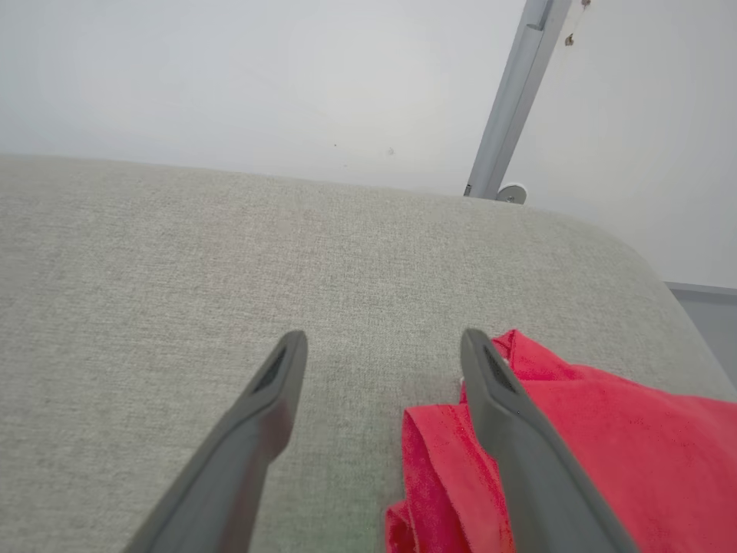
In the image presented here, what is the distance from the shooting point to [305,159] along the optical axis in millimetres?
469

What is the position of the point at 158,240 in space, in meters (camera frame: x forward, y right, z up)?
(0.224, -0.124, 0.022)

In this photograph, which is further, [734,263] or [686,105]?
[734,263]

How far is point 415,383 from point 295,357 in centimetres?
9.9

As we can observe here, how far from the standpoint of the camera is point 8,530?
0.117 meters

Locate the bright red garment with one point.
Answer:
(652, 461)

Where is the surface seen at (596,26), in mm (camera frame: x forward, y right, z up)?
(381, 240, 263)

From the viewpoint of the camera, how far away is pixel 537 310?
0.233 meters

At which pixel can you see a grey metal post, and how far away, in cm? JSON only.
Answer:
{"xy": [510, 100], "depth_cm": 43.0}

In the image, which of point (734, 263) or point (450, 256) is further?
point (734, 263)

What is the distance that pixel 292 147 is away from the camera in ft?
1.497

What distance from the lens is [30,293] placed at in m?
0.182

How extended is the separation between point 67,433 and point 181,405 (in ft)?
0.131

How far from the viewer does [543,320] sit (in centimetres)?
22.8

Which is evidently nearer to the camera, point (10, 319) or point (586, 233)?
point (10, 319)

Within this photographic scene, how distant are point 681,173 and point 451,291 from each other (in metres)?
0.507

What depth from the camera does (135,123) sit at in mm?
423

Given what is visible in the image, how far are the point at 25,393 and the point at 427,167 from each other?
0.442m

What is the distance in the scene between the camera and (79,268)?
0.199 m
